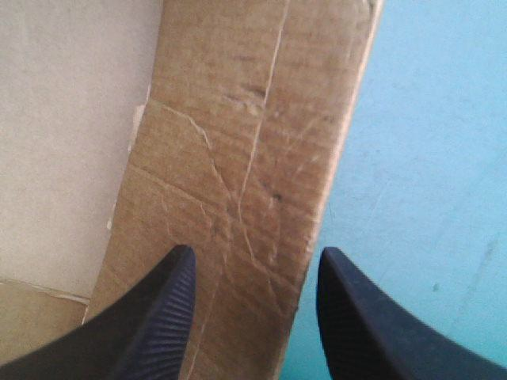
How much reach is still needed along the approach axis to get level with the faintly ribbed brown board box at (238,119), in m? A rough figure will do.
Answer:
0.03m in the pointing direction.
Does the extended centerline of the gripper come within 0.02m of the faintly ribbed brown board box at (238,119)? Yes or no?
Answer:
no
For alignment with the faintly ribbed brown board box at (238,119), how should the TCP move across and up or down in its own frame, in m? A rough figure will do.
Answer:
Move 0.01m left and 0.04m up.
